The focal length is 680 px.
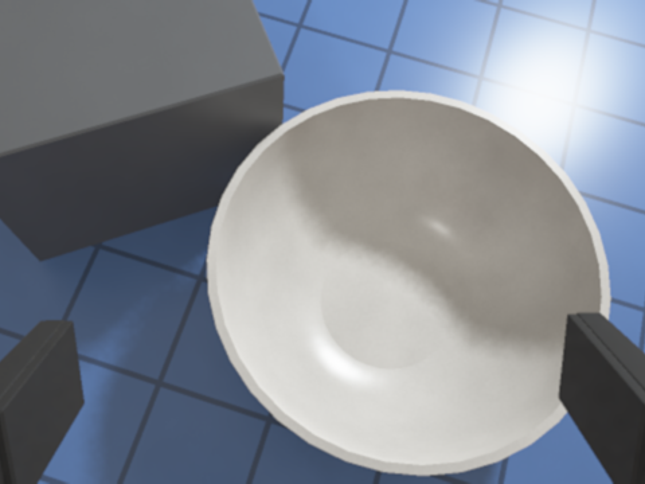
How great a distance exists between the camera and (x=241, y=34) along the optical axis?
0.224 meters

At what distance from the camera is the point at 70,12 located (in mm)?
223

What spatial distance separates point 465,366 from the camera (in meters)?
0.266

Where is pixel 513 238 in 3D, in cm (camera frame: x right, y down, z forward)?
(7.6, -0.1, 27.2)

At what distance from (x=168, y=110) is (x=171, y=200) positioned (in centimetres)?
6.3

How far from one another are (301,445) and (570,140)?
183mm

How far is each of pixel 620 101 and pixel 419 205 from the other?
0.119 metres

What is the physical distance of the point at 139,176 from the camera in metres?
0.244

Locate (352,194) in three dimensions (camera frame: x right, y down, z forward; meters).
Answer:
(0.013, -0.020, 0.283)

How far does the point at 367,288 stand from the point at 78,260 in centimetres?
12.0

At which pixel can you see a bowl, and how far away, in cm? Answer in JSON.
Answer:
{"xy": [403, 281], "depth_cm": 28.1}

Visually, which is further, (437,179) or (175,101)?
(437,179)

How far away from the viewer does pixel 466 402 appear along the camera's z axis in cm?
25.2

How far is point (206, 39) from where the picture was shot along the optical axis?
0.730ft

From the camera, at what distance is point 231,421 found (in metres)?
0.259

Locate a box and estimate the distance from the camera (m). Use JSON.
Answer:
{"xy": [101, 109], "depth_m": 0.210}

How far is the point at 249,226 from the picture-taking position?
0.255 metres
